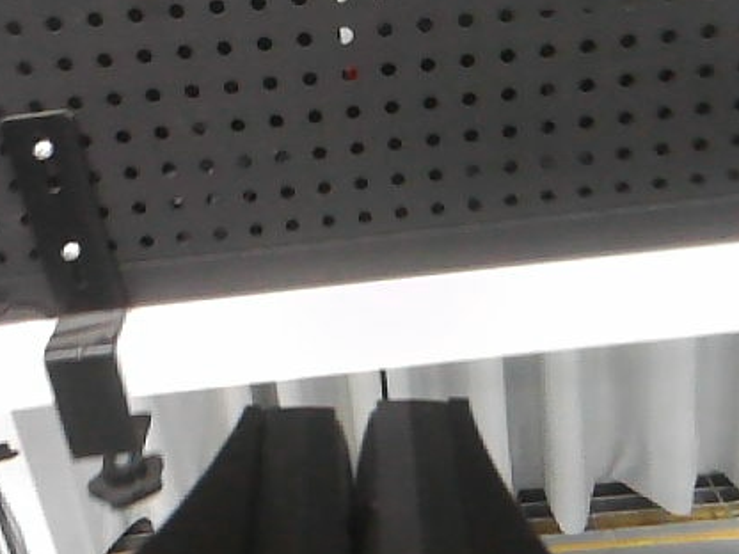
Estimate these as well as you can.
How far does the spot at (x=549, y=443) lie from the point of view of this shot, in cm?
133 cm

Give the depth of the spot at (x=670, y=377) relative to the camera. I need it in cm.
129 cm

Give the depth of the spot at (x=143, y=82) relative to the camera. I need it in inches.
14 in

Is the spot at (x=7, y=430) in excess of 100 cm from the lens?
no

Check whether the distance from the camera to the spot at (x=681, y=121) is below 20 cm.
no

